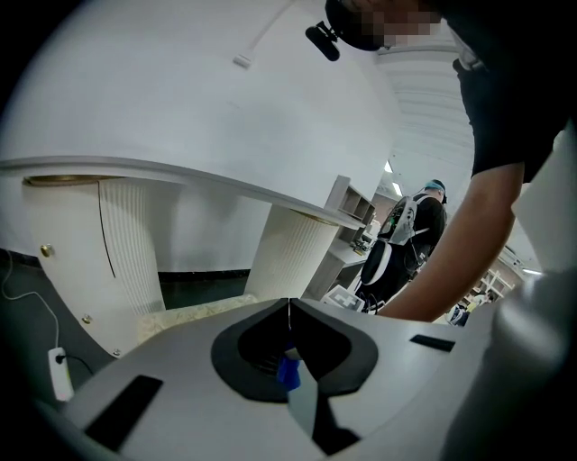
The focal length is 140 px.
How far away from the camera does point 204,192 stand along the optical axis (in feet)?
2.02

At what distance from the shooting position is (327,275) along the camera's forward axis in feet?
3.59

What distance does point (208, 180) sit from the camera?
17.1cm

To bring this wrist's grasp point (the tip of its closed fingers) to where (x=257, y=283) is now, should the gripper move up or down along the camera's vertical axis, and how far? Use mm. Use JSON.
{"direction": "down", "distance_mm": 174}

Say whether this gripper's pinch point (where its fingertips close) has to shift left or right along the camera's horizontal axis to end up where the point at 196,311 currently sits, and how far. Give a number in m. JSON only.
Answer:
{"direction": "left", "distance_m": 0.253}

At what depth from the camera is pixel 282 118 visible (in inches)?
24.31

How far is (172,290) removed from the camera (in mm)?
641

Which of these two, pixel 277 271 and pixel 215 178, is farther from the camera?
pixel 277 271

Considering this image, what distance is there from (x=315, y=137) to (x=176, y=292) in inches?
51.76

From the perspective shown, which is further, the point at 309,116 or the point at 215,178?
the point at 309,116

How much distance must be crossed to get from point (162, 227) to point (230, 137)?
0.56 m

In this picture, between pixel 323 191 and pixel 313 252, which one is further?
pixel 323 191

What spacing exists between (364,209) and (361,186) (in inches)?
9.89

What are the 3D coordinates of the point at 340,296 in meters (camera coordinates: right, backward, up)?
(0.093, -0.225, -0.117)

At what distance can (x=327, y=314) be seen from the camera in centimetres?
7.9

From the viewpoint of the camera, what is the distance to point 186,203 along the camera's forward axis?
0.58 m

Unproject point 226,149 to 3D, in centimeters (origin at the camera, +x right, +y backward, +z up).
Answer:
(-29.7, -55.7, 39.9)

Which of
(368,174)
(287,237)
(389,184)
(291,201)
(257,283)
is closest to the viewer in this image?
(291,201)

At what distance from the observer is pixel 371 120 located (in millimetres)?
983

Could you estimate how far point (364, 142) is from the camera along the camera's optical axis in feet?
3.51

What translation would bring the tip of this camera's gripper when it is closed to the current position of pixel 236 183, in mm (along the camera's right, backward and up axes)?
(-89, -86, 130)

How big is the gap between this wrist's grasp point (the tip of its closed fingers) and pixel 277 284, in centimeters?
46.1

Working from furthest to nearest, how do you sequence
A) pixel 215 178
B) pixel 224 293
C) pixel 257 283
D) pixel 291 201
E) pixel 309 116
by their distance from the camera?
pixel 224 293 → pixel 309 116 → pixel 257 283 → pixel 291 201 → pixel 215 178

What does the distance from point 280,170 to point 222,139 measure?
0.37 metres

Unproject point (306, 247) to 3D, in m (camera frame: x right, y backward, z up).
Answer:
(0.059, -0.464, -0.051)

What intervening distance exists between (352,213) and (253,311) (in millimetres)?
1336

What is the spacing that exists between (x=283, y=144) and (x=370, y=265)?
3.745ft
